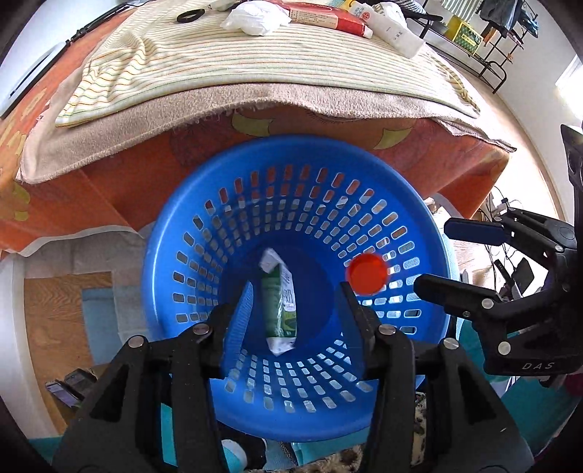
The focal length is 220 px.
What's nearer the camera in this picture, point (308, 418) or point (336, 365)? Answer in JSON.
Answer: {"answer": "point (308, 418)"}
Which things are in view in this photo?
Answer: The view includes a blue slotted basket, a white and green tube-like item, a round red-orange object, black gripper parts, a striped cloth, a patterned covering and several small items on top of the cloth.
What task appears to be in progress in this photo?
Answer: A gripper appears to be placing small items into a blue basket or picking them out of it.
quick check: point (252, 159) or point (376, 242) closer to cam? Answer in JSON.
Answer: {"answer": "point (252, 159)"}
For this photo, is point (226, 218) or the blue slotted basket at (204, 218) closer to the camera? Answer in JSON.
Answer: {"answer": "blue slotted basket at (204, 218)"}
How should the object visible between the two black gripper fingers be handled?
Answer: Grip it gently, without squeezing hard.
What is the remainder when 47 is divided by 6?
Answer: The remainder is 5.
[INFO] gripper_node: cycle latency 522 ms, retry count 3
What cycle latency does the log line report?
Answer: The reported cycle latency is 522 ms.
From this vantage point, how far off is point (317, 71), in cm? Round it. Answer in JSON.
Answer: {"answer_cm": 15}
